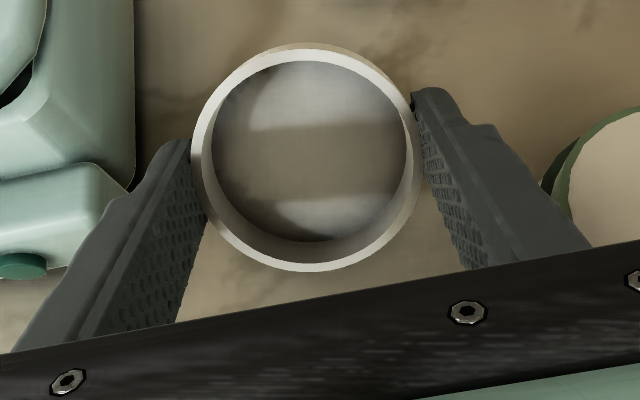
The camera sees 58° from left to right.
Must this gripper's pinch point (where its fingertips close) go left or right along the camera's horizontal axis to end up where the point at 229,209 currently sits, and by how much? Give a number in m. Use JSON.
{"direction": "left", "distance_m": 0.026}

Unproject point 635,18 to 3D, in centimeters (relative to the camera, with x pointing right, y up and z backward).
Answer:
(13.5, 7.7, -24.5)

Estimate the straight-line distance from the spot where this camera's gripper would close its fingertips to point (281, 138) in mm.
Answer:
9

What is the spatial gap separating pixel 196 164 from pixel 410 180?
0.065 m

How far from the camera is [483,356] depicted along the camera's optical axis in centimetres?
6.2

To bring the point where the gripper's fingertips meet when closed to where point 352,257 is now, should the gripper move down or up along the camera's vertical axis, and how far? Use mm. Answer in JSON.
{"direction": "down", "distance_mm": 35}

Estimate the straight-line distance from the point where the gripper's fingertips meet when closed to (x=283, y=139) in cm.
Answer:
0.8

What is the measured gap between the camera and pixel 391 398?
0.060 metres

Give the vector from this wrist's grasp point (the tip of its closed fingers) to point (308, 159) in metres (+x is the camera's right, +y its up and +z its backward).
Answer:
(0.000, -0.003, -0.003)

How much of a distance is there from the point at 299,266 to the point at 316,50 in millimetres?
67

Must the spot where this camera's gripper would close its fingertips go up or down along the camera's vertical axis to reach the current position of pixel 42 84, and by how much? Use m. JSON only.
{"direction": "up", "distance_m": 0.022}

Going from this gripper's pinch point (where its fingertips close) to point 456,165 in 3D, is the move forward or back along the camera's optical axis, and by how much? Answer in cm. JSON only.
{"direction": "back", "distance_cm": 5.8}

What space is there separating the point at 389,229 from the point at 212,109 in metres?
0.065

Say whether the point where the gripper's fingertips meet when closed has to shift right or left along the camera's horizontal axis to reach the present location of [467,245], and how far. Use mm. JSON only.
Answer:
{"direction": "right", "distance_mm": 35}

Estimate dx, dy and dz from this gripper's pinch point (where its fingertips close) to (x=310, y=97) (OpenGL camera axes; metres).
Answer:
(0.001, 0.016, 0.005)

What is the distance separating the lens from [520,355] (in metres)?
0.061

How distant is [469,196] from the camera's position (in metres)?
0.114

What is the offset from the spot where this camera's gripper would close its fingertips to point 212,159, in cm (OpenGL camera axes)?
(-3.1, -0.3, -0.3)

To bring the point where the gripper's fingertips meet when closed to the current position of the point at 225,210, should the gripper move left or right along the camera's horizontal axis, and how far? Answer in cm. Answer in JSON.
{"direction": "left", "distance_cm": 2.6}

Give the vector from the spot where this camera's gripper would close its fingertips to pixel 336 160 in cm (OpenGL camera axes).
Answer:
(0.9, -0.4, -0.3)
